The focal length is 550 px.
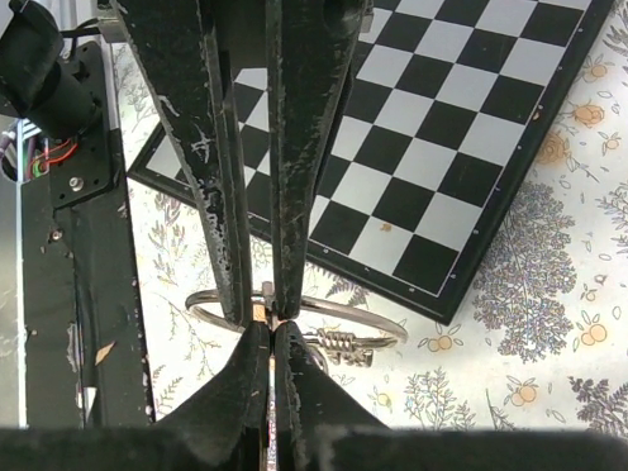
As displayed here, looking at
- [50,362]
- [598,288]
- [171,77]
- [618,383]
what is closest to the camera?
[171,77]

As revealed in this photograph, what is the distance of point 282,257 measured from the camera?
0.13 m

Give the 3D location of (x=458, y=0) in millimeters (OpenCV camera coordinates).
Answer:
(118, -193, 470)

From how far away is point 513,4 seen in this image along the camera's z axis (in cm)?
45.5

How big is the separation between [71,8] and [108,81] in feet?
0.49

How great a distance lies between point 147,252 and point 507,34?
0.35 metres

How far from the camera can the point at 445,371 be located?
37.9cm

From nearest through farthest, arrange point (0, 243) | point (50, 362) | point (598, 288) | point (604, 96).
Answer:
point (598, 288), point (604, 96), point (50, 362), point (0, 243)

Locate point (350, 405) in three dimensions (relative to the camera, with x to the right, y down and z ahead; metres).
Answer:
(0.006, 0.028, 0.088)

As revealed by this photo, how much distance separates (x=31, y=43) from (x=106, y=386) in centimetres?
29.8

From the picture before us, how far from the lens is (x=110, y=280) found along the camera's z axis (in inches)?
19.00

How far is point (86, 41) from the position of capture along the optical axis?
1.980 ft

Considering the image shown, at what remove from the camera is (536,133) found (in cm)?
40.7

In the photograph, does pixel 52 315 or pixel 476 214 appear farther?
pixel 52 315

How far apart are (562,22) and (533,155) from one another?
0.12 m

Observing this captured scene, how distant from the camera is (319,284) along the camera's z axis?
0.43m

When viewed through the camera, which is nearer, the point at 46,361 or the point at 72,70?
the point at 46,361

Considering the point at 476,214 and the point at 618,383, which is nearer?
the point at 618,383

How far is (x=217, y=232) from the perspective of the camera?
5.11 inches

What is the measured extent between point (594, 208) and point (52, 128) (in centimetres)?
48.3

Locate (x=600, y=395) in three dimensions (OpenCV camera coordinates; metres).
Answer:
(0.179, 0.101, 0.348)

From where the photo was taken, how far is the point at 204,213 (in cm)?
12.8

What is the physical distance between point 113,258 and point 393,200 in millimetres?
258
